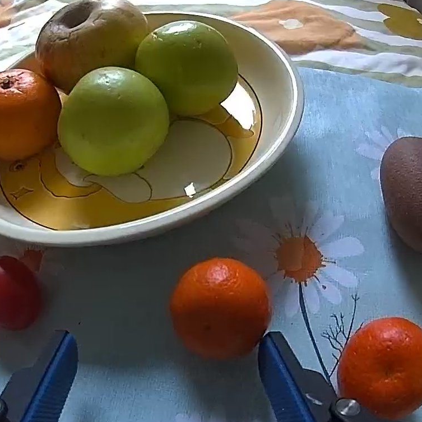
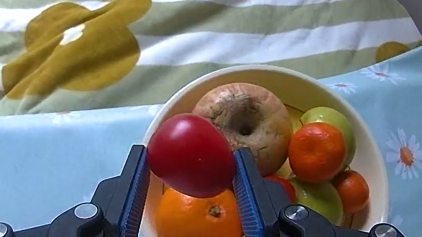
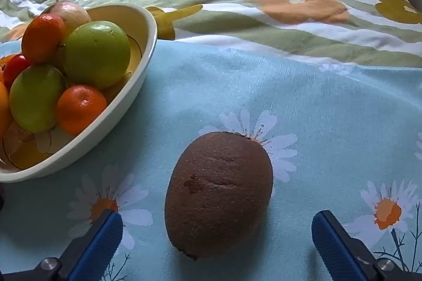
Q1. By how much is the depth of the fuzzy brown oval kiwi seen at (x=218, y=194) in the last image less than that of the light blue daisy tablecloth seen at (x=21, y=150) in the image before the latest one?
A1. 120 mm

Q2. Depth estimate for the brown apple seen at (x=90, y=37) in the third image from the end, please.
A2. about 155 mm

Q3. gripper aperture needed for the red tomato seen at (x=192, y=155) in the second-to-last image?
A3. about 35 mm

